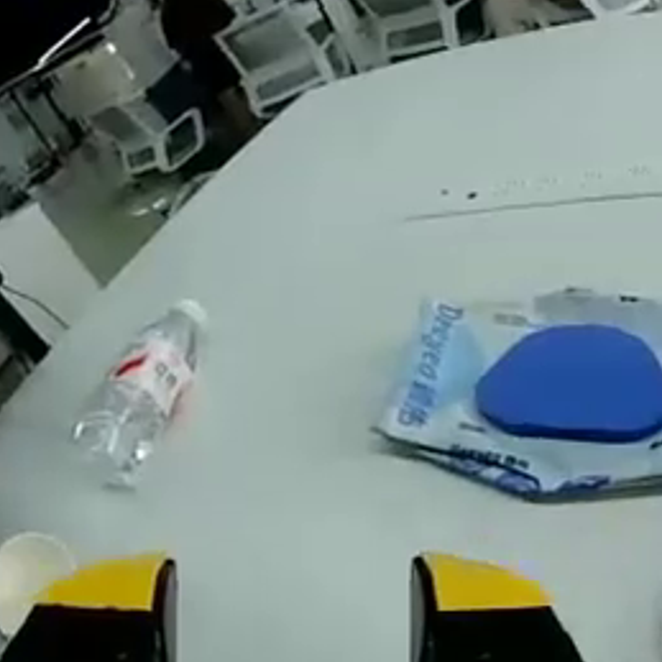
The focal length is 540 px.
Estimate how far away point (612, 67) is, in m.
0.543
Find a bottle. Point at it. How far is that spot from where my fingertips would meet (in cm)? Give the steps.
Where the fingertips would meet: pixel (325, 538), depth ≈ 12.8 cm
Bottle: pixel (126, 417), depth ≈ 38.4 cm
Forward = object depth − fingertip depth = 38.4 − 12.8 = 25.6 cm
Right of the fingertips ≈ -12.6 cm
Down from the fingertips ≈ 1.9 cm
Straight-line distance = √(forward² + right² + down²) = √(25.6² + (-12.6)² + 1.9²) = 28.6 cm
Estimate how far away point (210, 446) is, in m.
0.379
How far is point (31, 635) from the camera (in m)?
0.067
